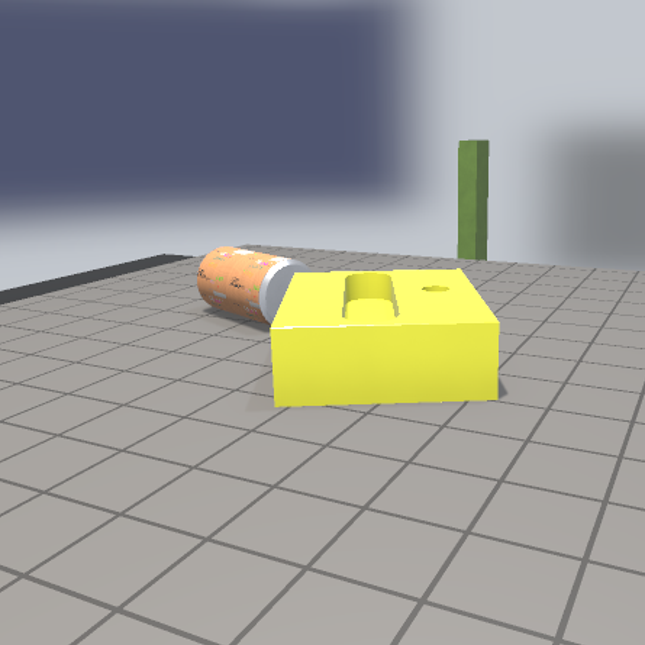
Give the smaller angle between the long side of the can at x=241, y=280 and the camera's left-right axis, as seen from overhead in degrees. approx. 51 degrees
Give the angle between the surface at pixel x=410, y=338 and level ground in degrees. approx. 90 degrees
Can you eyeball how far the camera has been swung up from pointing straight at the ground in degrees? approx. 75 degrees
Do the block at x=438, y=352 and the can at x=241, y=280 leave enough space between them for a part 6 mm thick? yes
